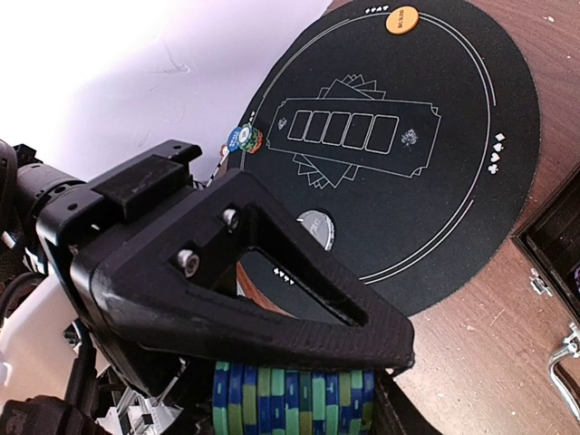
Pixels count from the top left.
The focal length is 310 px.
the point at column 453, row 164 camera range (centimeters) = 26.7
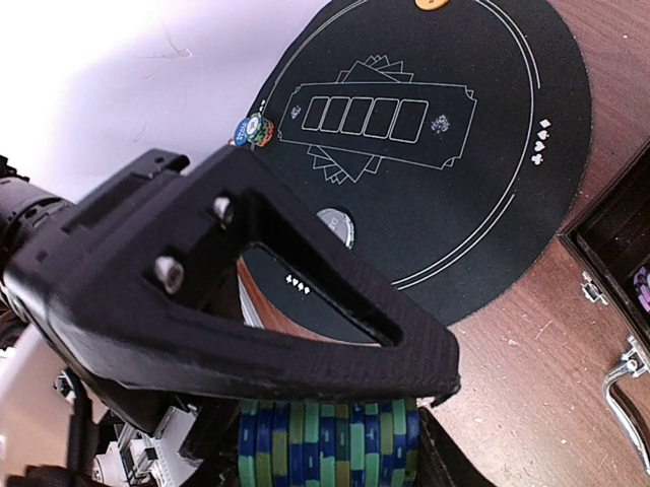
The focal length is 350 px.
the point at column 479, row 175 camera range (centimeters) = 26.6
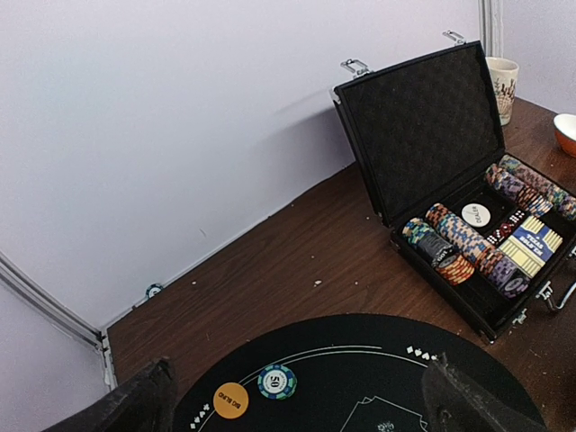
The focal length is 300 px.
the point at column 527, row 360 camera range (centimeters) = 26.0
